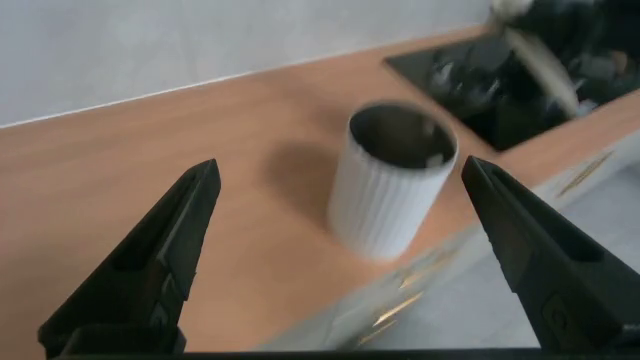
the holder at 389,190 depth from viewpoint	38.2 centimeters
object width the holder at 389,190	13.0 centimeters
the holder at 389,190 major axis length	22.8 centimeters
